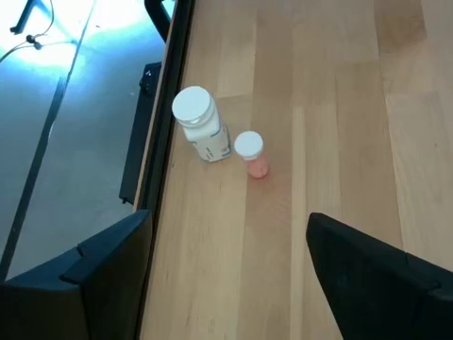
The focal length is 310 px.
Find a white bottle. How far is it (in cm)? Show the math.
Pixel: (194, 108)
Edges: (185, 133), (219, 116)
Span in pixels = sqrt((219 - 185)**2 + (133 - 116)**2) = 38 px
Physical span ~ 3.7 cm
Depth = focal length * physical span / span in pixels = 310 * 3.7 / 38 = 30.2 cm
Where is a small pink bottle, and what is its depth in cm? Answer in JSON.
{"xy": [249, 141], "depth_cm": 28.1}
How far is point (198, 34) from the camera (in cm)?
44.5
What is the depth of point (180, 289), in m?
0.312
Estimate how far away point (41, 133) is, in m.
1.754
